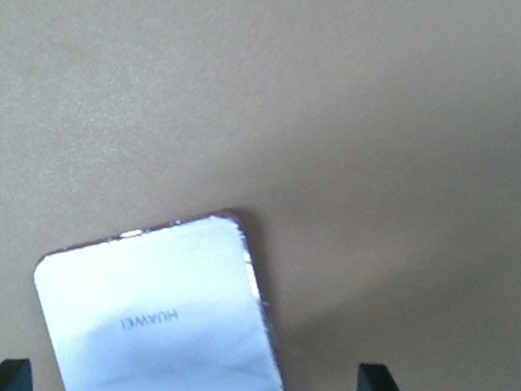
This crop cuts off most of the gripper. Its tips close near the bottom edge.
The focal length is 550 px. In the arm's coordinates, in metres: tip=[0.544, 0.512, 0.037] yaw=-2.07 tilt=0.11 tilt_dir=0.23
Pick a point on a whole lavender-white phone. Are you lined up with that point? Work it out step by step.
Whole lavender-white phone: at (164, 347)
Spot straight below the gripper: (210, 346)
Offset right in the image ≈ -0.017 m
Offset up in the image ≈ -0.001 m
Image right, in the arm's axes = (cos(yaw), sin(yaw)) = (cos(-2.07), sin(-2.07)) = (-0.479, -0.878)
Image up, in the arm's axes = (-sin(yaw), cos(yaw)) = (0.878, -0.479)
Move = offset right × image right + offset up × image up = -0.017 × (-0.479, -0.878) + (-0.001) × (0.878, -0.479) = (0.007, 0.015) m
New position = tip + move = (0.544, 0.512) + (0.007, 0.015) = (0.551, 0.527) m
Length of the move = √(0.007² + 0.015²) = 0.017 m
Lined up (within 0.02 m)? 0.017 < 0.02, so yes
